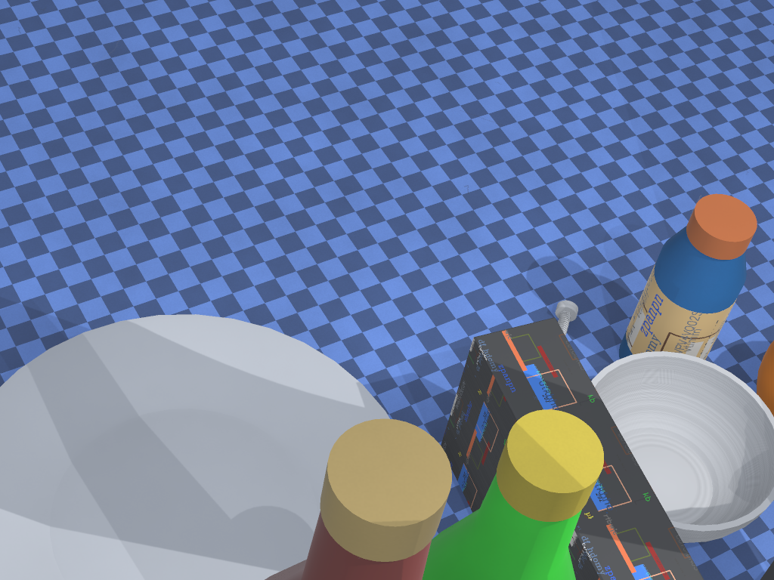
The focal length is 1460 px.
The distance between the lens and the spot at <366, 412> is 0.702 m.
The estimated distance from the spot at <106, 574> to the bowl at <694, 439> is 0.294 m.
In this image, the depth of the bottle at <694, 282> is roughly 0.694 m.
